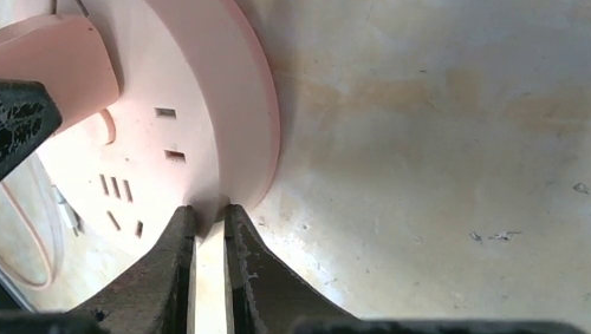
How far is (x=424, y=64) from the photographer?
122 millimetres

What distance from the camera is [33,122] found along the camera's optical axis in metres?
0.110

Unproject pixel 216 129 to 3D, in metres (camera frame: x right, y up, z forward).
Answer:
(-0.020, 0.010, 0.127)

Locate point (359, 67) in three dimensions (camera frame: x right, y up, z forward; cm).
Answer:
(1.6, 2.5, 13.2)

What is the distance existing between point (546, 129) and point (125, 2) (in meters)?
0.101

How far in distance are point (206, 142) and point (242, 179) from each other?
0.054 ft

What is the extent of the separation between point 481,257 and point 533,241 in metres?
0.013

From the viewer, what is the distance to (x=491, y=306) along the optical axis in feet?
0.441

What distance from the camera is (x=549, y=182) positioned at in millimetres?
116

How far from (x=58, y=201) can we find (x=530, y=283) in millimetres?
221

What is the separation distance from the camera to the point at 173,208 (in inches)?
5.82

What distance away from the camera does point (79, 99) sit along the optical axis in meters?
0.127

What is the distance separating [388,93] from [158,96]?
0.059 meters

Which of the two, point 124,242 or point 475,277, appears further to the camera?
point 124,242

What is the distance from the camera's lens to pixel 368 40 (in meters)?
0.128

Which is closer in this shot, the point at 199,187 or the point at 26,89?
the point at 26,89

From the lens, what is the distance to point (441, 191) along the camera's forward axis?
131mm

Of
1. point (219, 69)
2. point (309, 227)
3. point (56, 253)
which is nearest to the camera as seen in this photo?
point (219, 69)

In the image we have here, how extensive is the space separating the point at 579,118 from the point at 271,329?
78mm

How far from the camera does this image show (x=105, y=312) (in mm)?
72

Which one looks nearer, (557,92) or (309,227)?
(557,92)

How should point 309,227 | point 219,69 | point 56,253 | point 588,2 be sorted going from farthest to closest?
point 56,253
point 309,227
point 219,69
point 588,2

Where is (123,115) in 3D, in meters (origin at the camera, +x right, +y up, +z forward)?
(-0.050, 0.015, 0.143)
